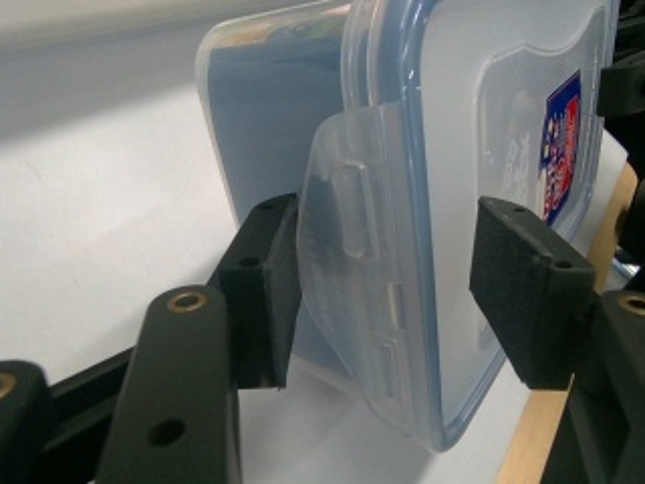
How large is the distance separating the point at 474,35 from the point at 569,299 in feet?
0.261

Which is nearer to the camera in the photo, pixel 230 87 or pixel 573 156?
pixel 230 87

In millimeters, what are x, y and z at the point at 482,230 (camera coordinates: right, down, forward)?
(45, -3, 119)

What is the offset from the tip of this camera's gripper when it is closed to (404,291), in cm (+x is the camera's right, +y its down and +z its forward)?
(0.4, 1.2, 1.2)

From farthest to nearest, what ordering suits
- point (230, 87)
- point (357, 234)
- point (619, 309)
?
point (230, 87) > point (357, 234) > point (619, 309)

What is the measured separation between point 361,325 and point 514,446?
0.393 ft

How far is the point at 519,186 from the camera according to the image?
18.7 cm

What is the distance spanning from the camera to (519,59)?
0.158 metres

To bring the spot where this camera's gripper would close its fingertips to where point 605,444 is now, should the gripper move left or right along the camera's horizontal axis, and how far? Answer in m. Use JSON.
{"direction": "right", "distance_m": 0.025}

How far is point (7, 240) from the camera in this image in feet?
0.559

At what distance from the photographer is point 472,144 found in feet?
0.464

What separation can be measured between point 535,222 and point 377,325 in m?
0.058

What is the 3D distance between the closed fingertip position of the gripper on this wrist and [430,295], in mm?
21

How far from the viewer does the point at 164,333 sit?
0.237 feet

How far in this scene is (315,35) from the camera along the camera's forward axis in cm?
10.8

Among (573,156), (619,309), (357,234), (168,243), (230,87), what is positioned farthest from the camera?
(573,156)

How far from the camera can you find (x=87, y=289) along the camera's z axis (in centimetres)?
17.2

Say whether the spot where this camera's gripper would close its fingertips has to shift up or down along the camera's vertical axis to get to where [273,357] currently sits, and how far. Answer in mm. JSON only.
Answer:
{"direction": "down", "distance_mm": 21}

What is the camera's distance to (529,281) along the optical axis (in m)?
0.086

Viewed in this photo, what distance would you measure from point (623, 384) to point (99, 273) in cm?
17.5

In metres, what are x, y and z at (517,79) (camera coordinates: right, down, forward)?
(0.075, -0.062, 0.162)

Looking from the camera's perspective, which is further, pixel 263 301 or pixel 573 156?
pixel 573 156

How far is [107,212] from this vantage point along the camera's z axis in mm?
192

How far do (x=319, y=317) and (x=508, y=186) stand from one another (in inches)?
3.78

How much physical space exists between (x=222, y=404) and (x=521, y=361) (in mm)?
64

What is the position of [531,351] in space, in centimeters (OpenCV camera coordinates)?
(4.2, 2.2, 8.5)
